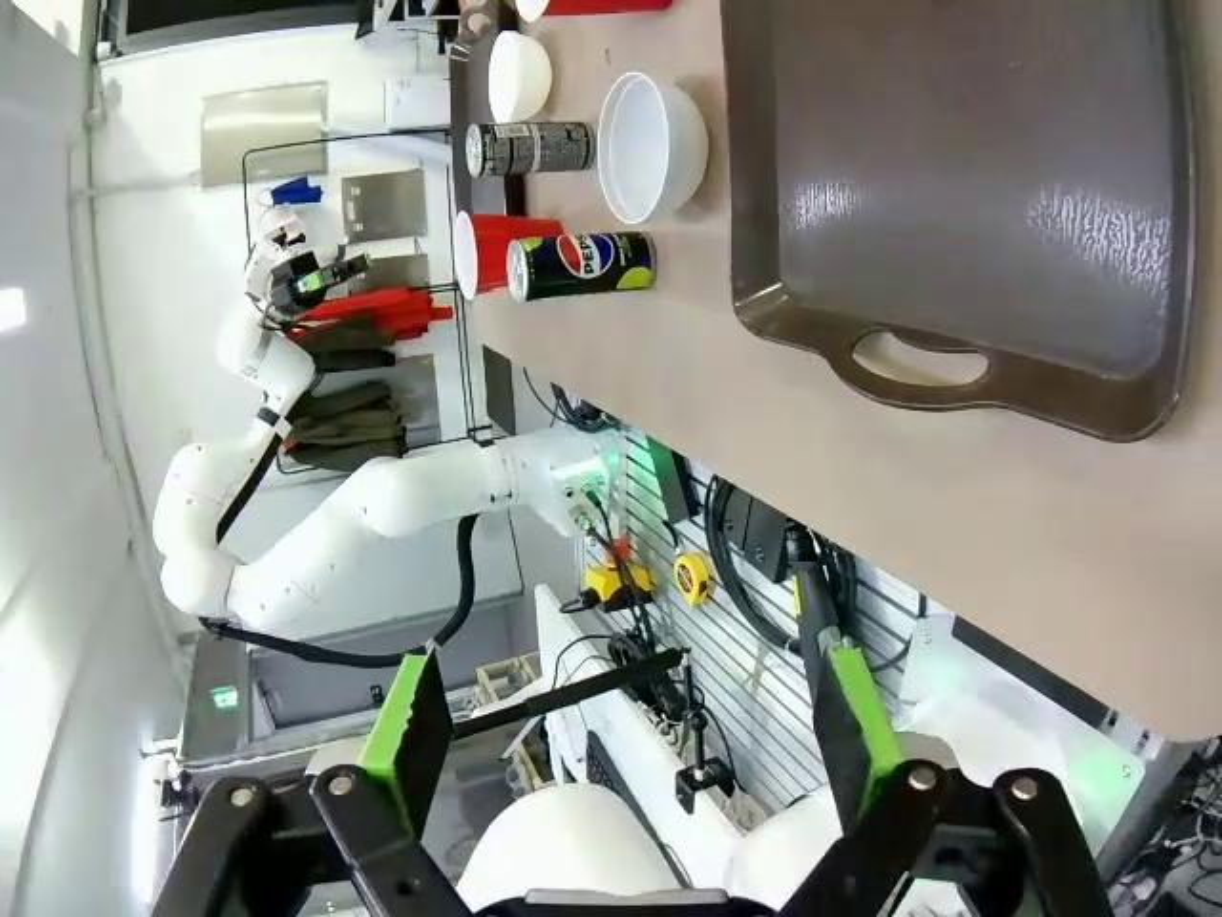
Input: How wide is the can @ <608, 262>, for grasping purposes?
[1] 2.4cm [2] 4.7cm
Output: 2
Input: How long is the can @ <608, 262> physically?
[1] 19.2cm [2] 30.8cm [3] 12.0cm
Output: 3
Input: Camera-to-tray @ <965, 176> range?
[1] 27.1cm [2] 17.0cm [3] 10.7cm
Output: 1
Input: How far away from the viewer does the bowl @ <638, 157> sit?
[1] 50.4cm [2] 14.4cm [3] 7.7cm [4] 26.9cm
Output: 1
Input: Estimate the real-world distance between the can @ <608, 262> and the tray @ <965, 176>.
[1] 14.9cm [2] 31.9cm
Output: 2
